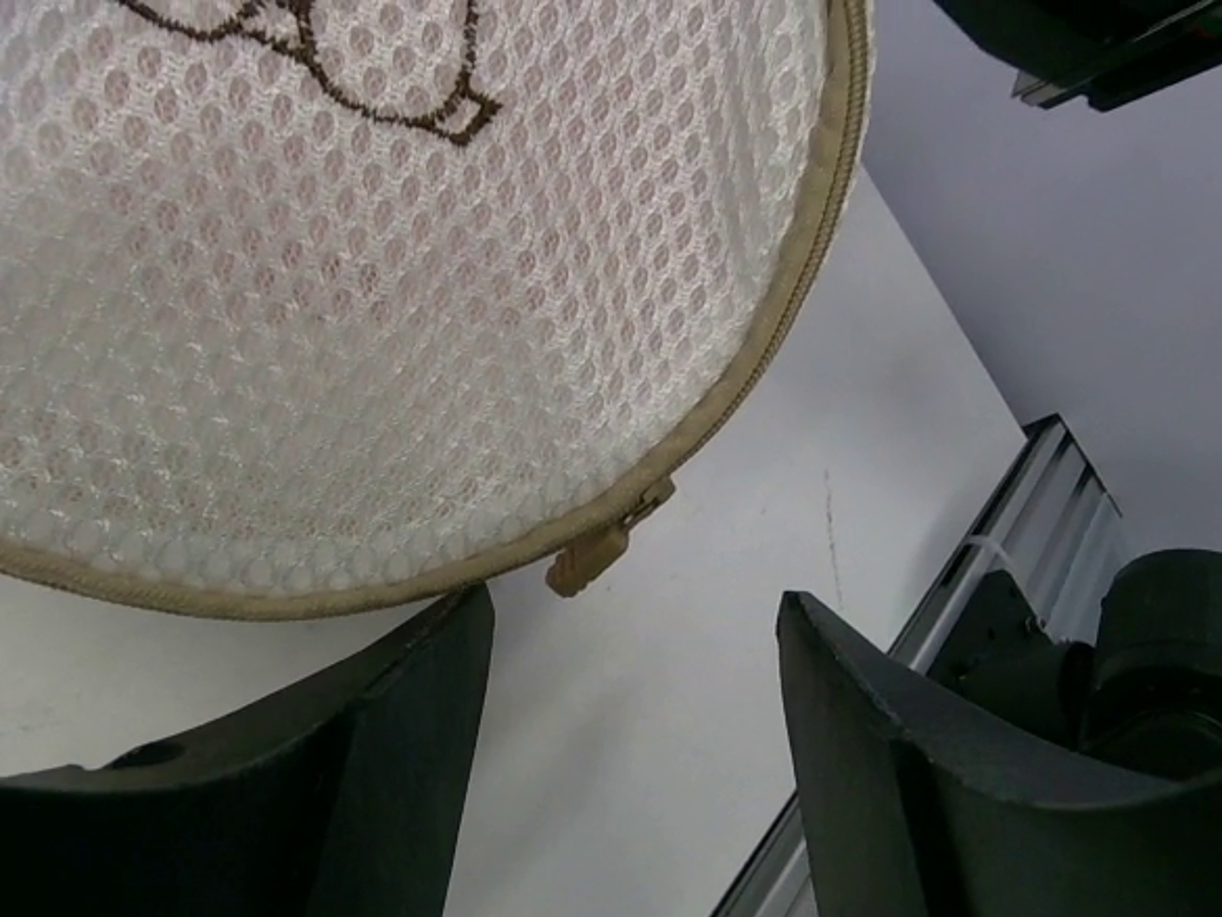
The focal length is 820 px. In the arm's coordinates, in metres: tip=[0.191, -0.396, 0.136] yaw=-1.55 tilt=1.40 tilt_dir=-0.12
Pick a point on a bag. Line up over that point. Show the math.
Bag: pixel (387, 291)
Where the gripper would land: (377, 715)
Error right in the image: about -0.060 m
Error up in the image: about 0.024 m
Image right, in the arm's axes = (cos(yaw), sin(yaw)) = (cos(-1.55), sin(-1.55)) = (0.021, -1.000)
Image up, in the arm's axes = (-sin(yaw), cos(yaw)) = (1.000, 0.021)
Move = error right * image right + error up * image up = -0.060 * (0.021, -1.000) + 0.024 * (1.000, 0.021) = (0.023, 0.061) m
Target = tip + move = (0.191, -0.396) + (0.023, 0.061) = (0.214, -0.335) m
Distance to move = sqrt(0.023^2 + 0.061^2) = 0.065 m
Already lined up (within 0.02 m)? 0.065 >= 0.02, so no
